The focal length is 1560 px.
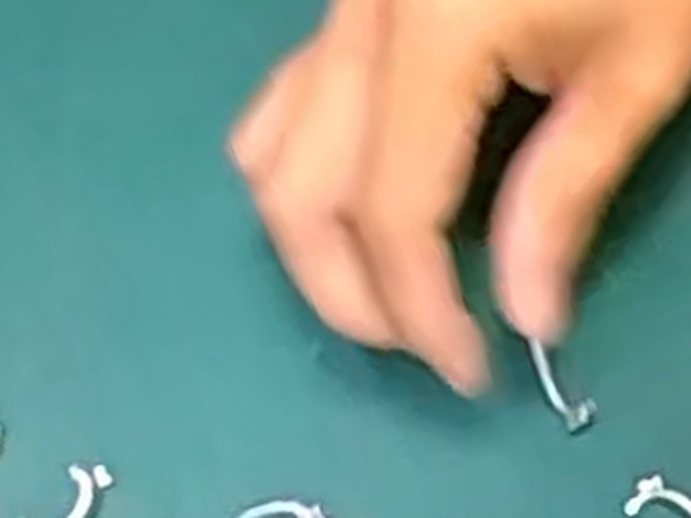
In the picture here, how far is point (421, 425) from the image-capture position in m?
0.32

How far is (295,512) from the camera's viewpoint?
12.62 inches

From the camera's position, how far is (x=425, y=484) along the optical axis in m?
0.32

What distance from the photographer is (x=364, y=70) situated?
0.916 ft

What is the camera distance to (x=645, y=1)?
0.912ft

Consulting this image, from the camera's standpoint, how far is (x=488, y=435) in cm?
31.9

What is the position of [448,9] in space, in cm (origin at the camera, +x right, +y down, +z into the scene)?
(1.8, -4.3, 27.0)

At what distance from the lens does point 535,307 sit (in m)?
0.29

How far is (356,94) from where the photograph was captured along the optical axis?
0.921 feet

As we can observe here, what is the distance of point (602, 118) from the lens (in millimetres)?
284

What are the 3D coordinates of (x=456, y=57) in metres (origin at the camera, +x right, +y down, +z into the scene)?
(0.019, -0.035, 0.272)
